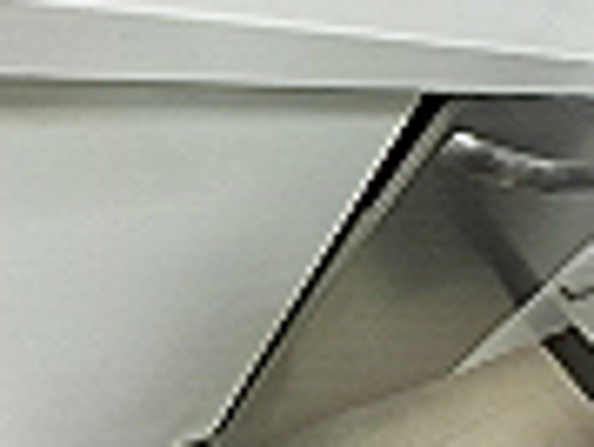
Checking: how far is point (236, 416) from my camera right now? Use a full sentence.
The camera is separated from point (236, 416) by 0.840 m.

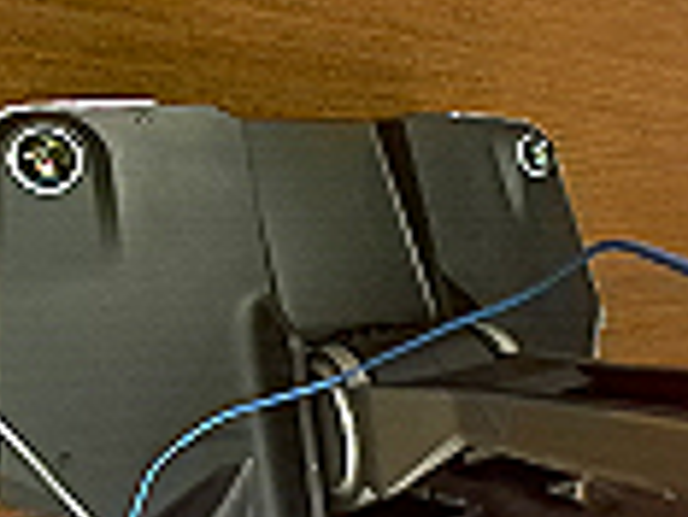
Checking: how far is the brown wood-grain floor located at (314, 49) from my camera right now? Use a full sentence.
The camera is separated from the brown wood-grain floor located at (314, 49) by 0.752 m.

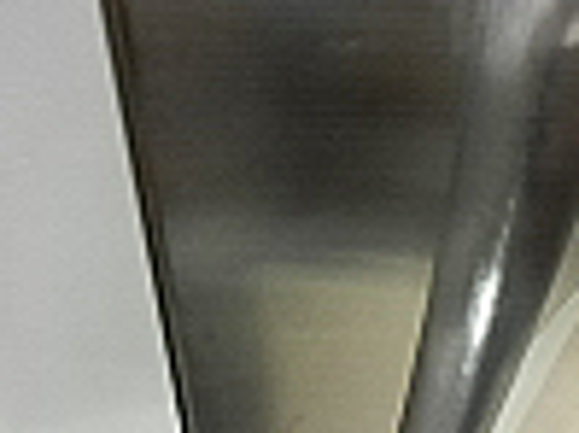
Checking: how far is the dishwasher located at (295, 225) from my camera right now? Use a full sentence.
The camera is separated from the dishwasher located at (295, 225) by 0.149 m.

